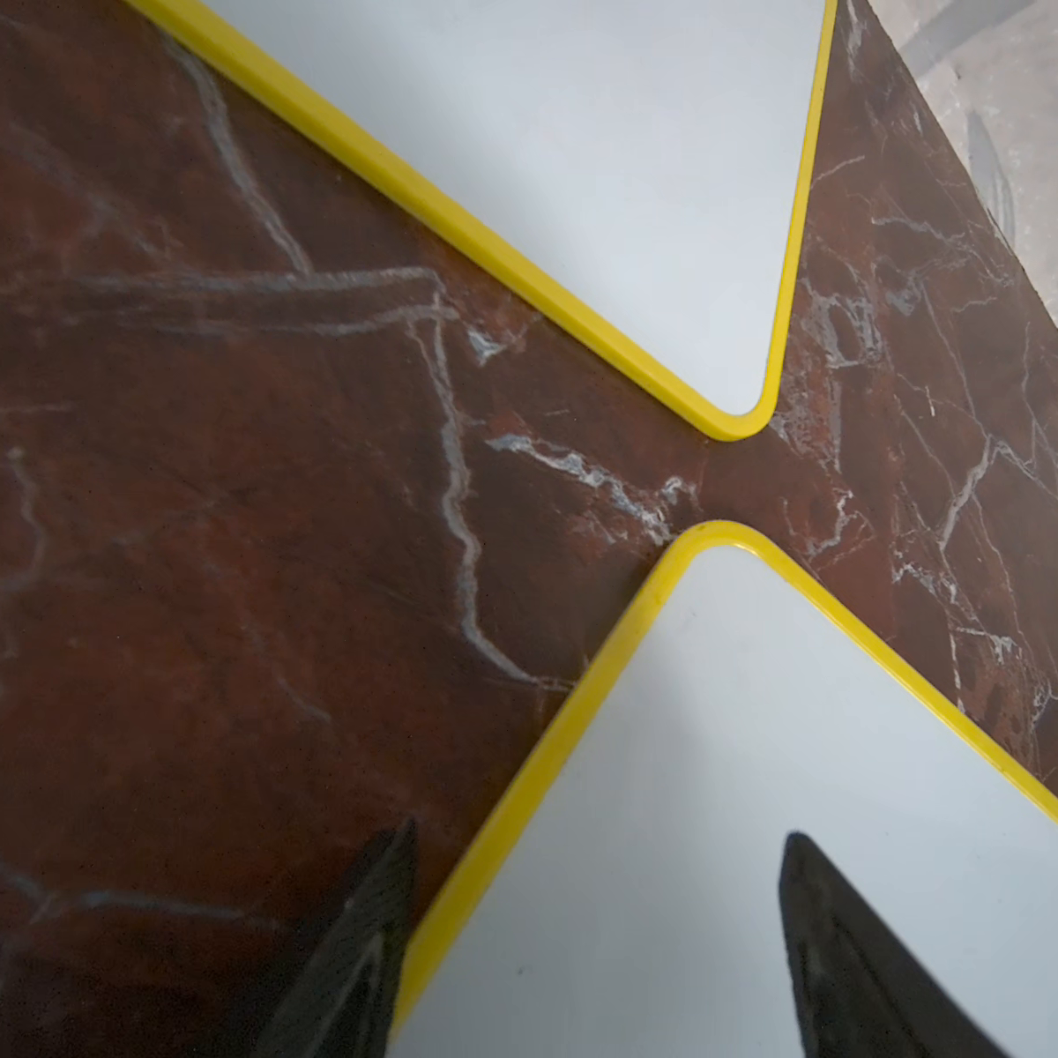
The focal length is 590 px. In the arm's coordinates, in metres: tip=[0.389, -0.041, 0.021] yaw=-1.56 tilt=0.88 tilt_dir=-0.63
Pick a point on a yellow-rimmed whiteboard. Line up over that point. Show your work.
Yellow-rimmed whiteboard: at (587, 137)
Where the gripper would land: (538, 835)
Gap right in the image ≈ 0.014 m
Gap up in the image ≈ 0.148 m
Image right, in the arm's axes = (cos(yaw), sin(yaw)) = (cos(-1.56), sin(-1.56)) = (0.011, -1.000)
Image up, in the arm's axes = (-sin(yaw), cos(yaw)) = (1.000, 0.011)
Move = gap right · image right + gap up · image up = 0.014 · (0.011, -1.000) + 0.148 · (1.000, 0.011) = (0.148, -0.012) m
Goal = tip + move = (0.389, -0.041) + (0.148, -0.012) = (0.537, -0.053) m
Length of the move = √(0.148² + (-0.012)²) = 0.148 m
Lined up before the move (within 0.02 m)? 0.148 ≥ 0.02, so no
